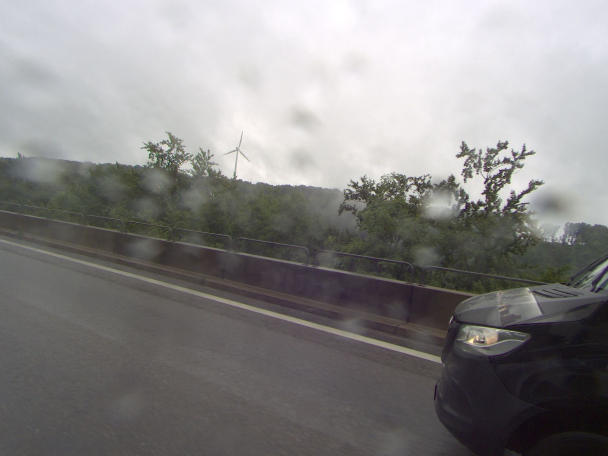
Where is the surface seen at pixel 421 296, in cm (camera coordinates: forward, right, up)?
(703, 224, -127)

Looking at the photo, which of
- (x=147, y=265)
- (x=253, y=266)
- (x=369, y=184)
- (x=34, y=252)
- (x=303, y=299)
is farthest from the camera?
(x=369, y=184)

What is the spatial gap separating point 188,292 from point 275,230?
1034cm

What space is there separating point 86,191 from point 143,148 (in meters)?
5.91

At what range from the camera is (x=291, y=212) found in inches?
677

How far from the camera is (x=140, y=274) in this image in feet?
32.3

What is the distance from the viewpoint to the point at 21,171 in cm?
3740

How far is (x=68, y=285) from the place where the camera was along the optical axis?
24.2 ft

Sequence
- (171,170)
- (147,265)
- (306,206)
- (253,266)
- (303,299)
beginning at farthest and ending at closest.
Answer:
(171,170)
(306,206)
(147,265)
(253,266)
(303,299)

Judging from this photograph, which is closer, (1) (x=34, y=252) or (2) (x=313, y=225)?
(1) (x=34, y=252)

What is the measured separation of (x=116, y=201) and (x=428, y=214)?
848 inches

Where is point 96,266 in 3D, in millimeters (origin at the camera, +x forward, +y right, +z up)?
(10350, -5596, -1021)

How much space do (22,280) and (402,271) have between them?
11.9 metres

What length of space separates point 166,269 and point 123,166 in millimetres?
18553

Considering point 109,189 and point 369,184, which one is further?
point 109,189

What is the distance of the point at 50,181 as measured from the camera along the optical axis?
3863 cm

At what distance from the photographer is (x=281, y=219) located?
19307mm

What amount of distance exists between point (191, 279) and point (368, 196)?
11.6 metres

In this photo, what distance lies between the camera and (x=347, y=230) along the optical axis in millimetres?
16745

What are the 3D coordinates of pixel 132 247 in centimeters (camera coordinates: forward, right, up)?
(1212, -544, -59)

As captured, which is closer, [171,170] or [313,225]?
[313,225]

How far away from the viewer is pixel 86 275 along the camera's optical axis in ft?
29.3

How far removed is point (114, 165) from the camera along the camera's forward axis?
2541 cm
